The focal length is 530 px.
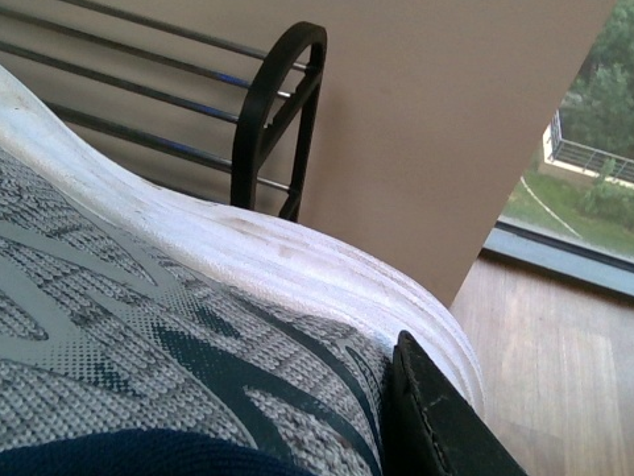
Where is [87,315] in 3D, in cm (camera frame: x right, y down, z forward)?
(-3.1, 1.1, 7.2)

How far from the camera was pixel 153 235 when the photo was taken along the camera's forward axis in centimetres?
12.1

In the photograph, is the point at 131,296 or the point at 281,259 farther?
the point at 281,259

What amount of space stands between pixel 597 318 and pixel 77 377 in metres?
1.291

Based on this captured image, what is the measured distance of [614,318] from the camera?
3.832ft

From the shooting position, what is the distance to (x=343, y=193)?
553 millimetres

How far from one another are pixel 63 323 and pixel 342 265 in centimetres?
6.7

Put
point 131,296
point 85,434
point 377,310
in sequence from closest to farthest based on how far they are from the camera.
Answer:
point 85,434
point 131,296
point 377,310

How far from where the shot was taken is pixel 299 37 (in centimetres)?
36.1

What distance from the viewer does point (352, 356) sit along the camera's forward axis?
8.7cm

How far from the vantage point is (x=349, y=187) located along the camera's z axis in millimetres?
547

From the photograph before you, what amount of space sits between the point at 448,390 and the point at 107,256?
0.062 m

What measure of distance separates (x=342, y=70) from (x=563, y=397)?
83.2 cm

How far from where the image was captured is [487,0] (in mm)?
388

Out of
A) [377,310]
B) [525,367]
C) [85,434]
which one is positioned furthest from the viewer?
[525,367]

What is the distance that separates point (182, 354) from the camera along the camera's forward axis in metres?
0.071

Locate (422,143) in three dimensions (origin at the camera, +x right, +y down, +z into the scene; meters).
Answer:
(0.099, -0.089, 0.487)

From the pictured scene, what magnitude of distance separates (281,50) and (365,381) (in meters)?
0.300

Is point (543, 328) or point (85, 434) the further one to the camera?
point (543, 328)

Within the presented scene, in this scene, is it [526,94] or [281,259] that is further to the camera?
[526,94]

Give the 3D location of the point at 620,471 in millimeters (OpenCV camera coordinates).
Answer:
(527, 406, 895)

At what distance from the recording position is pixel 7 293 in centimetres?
7.2

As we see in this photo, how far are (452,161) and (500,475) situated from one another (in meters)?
0.453
